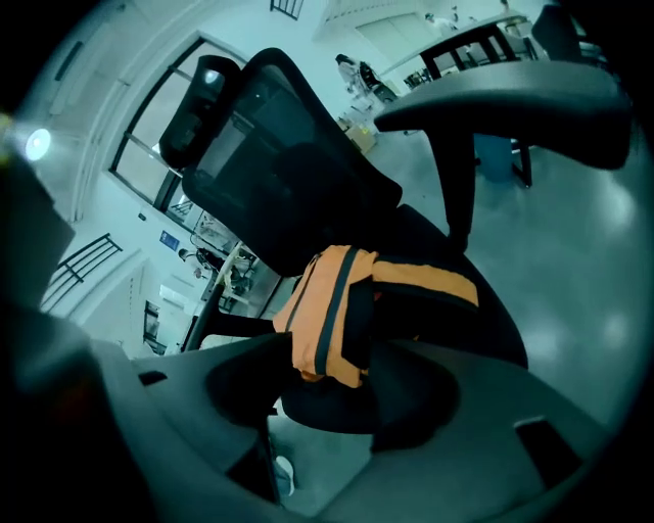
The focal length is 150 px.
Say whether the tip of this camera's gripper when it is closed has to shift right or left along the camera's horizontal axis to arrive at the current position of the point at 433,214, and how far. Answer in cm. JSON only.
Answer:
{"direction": "right", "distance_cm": 65.3}

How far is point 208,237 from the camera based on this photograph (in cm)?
255.3

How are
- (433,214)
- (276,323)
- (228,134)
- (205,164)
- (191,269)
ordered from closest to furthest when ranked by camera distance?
(276,323) → (228,134) → (205,164) → (433,214) → (191,269)

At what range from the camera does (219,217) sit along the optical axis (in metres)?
0.442

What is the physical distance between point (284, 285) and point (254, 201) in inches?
20.93

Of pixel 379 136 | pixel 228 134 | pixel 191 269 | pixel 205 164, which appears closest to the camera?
pixel 228 134

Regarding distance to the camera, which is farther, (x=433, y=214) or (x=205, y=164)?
(x=433, y=214)

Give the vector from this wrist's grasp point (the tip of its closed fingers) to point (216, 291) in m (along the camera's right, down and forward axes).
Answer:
(-0.288, 0.033, 0.245)

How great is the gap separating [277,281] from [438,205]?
1063 mm

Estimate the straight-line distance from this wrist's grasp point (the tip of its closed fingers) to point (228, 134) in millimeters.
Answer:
523

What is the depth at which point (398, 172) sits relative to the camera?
129.7cm

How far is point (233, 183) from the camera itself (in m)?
0.386

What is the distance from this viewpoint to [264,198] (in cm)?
40.3

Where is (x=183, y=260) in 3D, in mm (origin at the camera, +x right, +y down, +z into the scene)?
(-3081, 40, 2587)

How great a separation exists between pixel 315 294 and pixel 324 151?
32.5cm

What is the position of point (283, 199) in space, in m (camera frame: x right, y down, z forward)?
(-0.123, -0.163, 0.401)

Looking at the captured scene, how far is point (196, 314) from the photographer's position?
9.261 feet

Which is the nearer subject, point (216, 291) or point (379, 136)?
point (216, 291)

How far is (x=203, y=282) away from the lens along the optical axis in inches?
114.44

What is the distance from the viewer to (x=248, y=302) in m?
1.019

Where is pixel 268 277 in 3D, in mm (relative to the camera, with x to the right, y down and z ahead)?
(-394, 120, 973)

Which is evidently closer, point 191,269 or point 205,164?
point 205,164

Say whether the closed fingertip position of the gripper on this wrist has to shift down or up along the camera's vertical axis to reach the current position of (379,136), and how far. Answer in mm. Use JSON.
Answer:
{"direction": "up", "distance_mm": 2202}

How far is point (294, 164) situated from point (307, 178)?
0.046 metres

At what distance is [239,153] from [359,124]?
9.579ft

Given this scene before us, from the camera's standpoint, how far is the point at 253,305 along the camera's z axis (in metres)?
0.900

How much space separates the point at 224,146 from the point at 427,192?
3.807 feet
